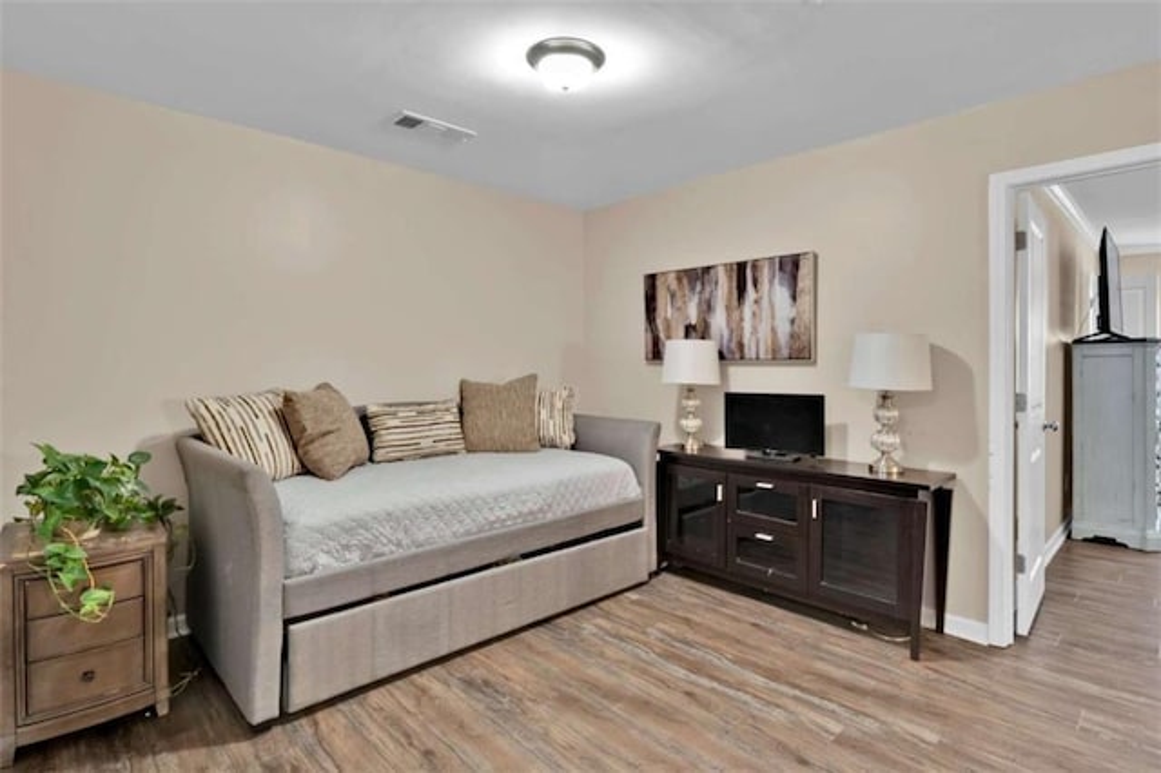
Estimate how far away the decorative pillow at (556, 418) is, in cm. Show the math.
Edge pixels: (556, 387), (557, 448)
True size: about 35.9 cm
Size in the image = sqrt((557 - 556)^2 + (448 - 387)^2) = 61 px
Focal length: about 610 px
Depth = focal length * true size / size in the image = 610 * 35.9 / 61 = 359.0 cm
